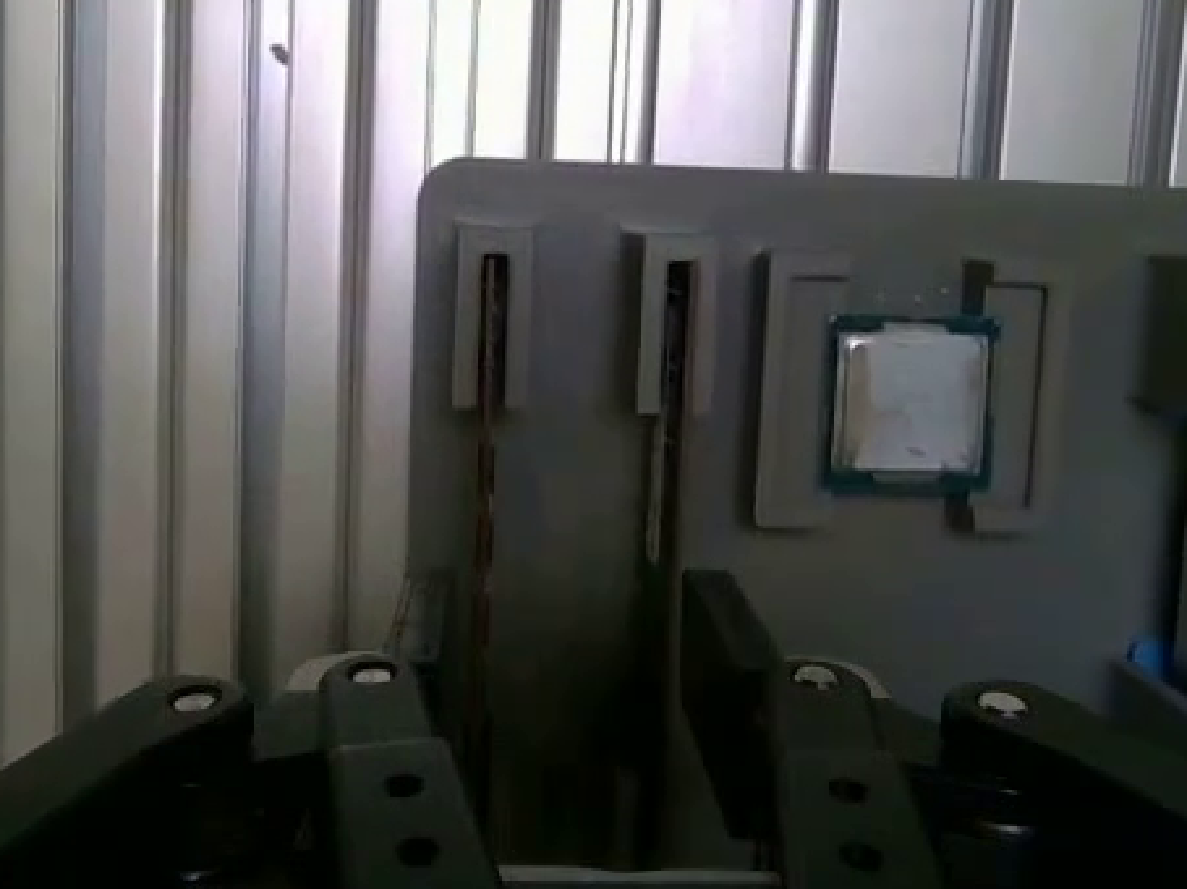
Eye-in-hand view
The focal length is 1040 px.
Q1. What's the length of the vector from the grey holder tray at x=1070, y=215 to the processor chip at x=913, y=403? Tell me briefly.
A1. Best guess: 2in.

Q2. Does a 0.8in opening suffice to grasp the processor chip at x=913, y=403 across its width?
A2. no

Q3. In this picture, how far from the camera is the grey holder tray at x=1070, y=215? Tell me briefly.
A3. About 9in from the camera.

